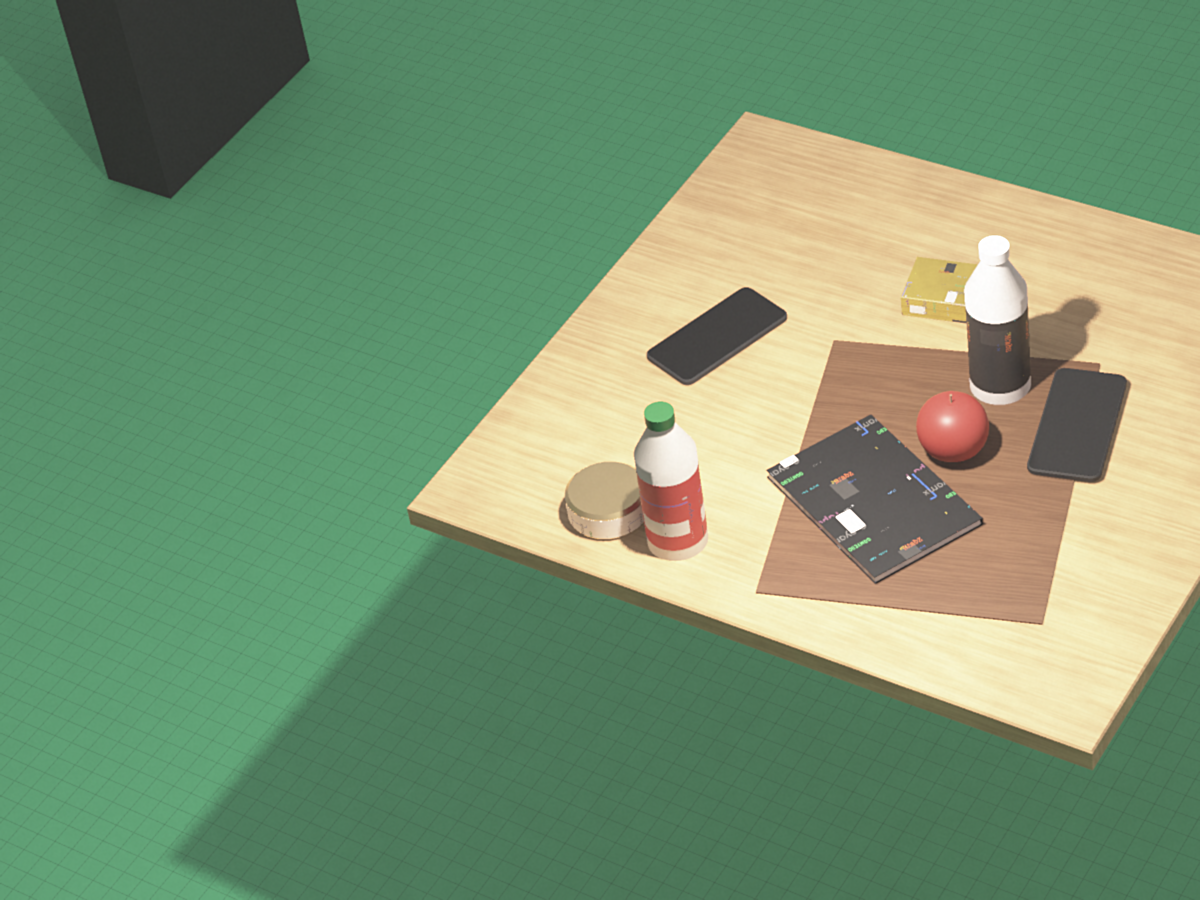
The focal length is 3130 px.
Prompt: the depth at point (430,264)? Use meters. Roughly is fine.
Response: Roughly 4.7 metres.

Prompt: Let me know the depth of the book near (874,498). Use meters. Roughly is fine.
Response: Roughly 3.2 metres.

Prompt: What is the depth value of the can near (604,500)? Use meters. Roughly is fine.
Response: Roughly 3.2 metres.

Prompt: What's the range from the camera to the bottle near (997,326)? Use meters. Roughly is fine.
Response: Roughly 3.2 metres.

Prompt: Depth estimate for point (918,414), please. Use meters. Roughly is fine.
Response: Roughly 3.2 metres.

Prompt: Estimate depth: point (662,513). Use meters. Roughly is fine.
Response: Roughly 3.1 metres.

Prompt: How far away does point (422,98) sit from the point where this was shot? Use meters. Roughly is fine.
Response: Roughly 5.0 metres.

